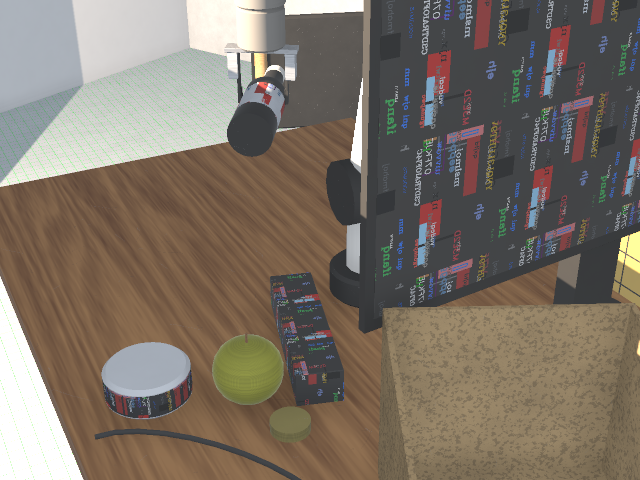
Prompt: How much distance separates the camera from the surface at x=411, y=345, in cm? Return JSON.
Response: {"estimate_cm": 73.4}

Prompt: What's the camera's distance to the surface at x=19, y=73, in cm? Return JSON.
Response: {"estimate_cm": 387.5}

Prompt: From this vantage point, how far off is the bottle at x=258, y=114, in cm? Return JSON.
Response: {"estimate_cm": 116.1}

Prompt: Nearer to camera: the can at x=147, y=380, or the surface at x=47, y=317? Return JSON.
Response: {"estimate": "can at x=147, y=380"}

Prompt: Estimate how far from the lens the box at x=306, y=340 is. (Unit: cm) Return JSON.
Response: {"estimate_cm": 91.3}

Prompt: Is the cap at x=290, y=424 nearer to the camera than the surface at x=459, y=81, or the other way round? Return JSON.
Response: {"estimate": "surface at x=459, y=81"}

